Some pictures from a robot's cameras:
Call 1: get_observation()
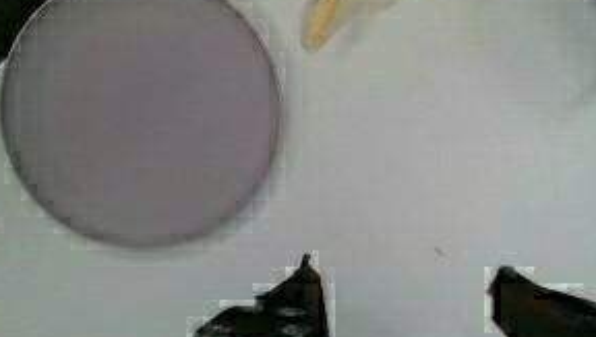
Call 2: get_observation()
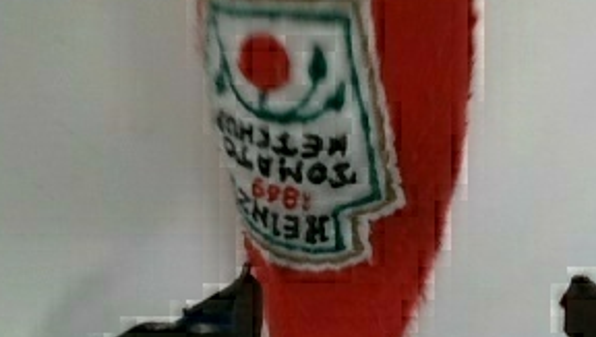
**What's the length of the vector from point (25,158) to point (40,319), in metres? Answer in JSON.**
{"estimate_m": 0.05}

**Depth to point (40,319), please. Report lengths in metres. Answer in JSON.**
{"estimate_m": 0.20}

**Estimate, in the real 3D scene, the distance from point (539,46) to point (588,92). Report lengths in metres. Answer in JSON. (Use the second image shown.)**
{"estimate_m": 0.02}

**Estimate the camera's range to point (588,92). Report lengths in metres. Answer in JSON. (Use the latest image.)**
{"estimate_m": 0.21}

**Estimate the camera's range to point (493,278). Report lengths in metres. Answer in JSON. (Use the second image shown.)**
{"estimate_m": 0.21}

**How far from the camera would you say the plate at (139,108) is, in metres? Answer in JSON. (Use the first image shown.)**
{"estimate_m": 0.55}

